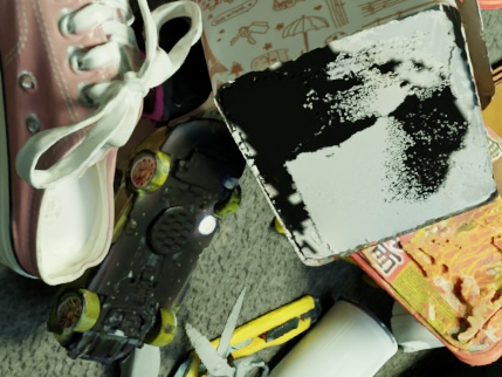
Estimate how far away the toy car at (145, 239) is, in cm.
60.0
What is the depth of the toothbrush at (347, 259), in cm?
86.6
